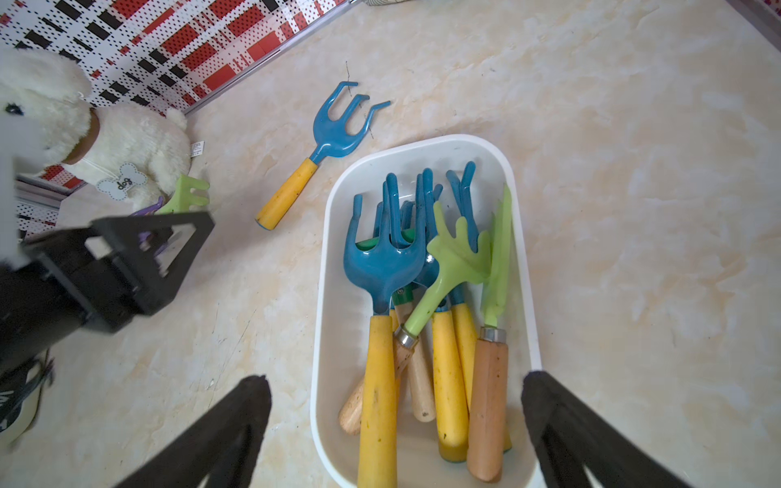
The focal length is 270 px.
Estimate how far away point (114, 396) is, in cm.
39.1
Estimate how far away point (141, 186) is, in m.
0.430
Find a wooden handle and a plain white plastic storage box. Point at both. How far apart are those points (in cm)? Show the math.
Wooden handle: pixel (489, 387), depth ≈ 18.6 cm
Plain white plastic storage box: pixel (446, 153), depth ≈ 24.1 cm
Gap across the image ≈ 16.6 cm
Depth gap = 24.1 − 18.6 = 5.5 cm
Straight-line distance = √(gap across the image² + depth gap²) = √(16.6² + 5.5²) = 17.5 cm
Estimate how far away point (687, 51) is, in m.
0.246
